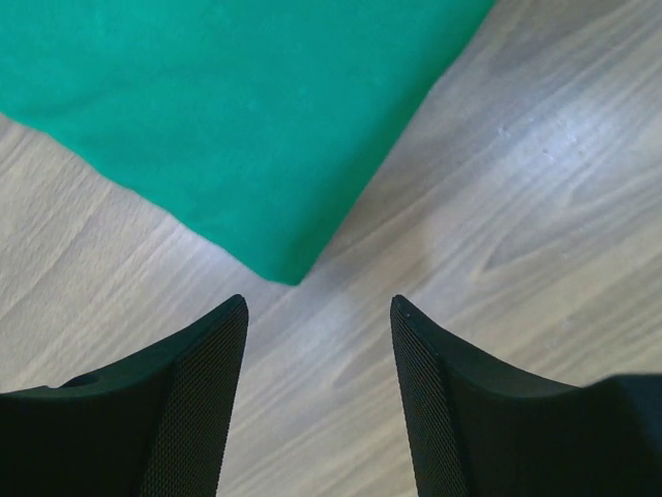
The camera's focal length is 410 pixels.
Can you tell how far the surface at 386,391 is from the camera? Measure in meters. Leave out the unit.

0.214

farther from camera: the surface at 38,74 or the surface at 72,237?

surface at 72,237

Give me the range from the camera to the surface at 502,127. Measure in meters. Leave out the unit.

0.168

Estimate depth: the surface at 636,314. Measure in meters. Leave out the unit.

0.187

